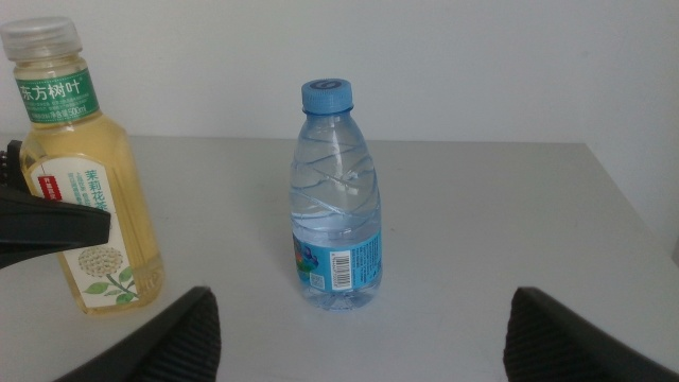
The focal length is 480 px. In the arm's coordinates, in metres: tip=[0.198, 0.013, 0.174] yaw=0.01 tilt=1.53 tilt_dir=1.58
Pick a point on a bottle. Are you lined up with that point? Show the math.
Bottle: pixel (76, 159)
Going straight down, the gripper lands: below the image
Gap right in the image: about -0.167 m
Gap up in the image: about 0.179 m
Image right, in the arm's axes = (cos(yaw), sin(yaw)) = (cos(0.01), sin(0.01)) = (1.000, 0.010)
Image up, in the arm's axes = (-sin(yaw), cos(yaw)) = (-0.010, 1.000)
Move = gap right * image right + gap up * image up = -0.167 * (1.000, 0.010) + 0.179 * (-0.010, 1.000) = (-0.169, 0.177) m
New position = tip + move = (0.198, 0.013) + (-0.169, 0.177) = (0.029, 0.190) m
Length of the move = sqrt((-0.169)^2 + 0.177^2) = 0.245 m
Lined up (within 0.02 m)? 0.245 >= 0.02, so no
